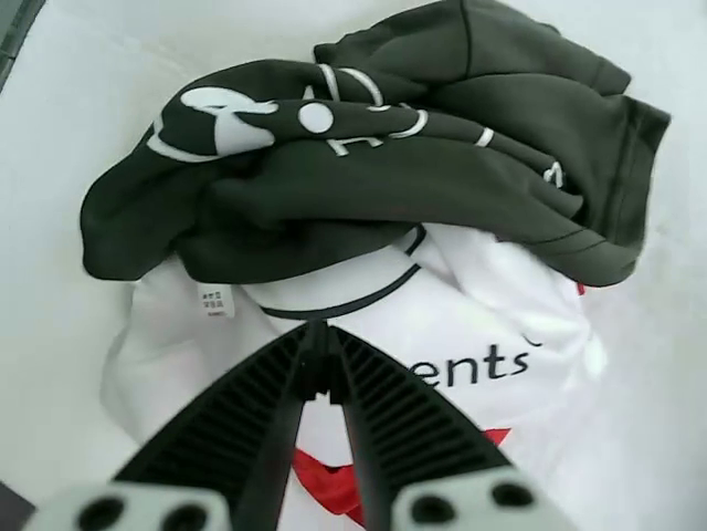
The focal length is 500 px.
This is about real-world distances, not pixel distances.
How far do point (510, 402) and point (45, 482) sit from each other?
0.294 meters

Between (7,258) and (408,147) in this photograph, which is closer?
(408,147)

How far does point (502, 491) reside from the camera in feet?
0.253

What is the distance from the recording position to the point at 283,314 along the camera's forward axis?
172 millimetres

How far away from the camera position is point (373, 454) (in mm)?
89

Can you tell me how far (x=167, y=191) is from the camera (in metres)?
0.178

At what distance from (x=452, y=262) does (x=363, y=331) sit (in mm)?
39

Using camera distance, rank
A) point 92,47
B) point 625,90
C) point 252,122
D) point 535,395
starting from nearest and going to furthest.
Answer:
point 252,122 < point 535,395 < point 625,90 < point 92,47

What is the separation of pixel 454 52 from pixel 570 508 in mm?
234

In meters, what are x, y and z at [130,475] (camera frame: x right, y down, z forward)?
(-0.037, 0.035, 0.083)

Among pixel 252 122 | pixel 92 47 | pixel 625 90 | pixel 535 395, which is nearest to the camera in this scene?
pixel 252 122

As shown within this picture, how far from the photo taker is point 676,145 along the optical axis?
0.257 metres

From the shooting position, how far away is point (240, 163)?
0.587 ft

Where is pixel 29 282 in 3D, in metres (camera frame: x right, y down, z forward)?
(-0.207, 0.011, 0.319)

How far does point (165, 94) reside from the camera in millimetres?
306

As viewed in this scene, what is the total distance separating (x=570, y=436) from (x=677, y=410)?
54mm

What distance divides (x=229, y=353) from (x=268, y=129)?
0.272 feet

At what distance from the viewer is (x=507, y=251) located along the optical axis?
166 mm

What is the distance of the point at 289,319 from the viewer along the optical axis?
0.562 ft

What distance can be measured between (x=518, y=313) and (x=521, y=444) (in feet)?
0.400

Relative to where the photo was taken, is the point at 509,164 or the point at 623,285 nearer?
the point at 509,164

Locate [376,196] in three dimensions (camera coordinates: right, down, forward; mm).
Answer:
(7, -22, 157)
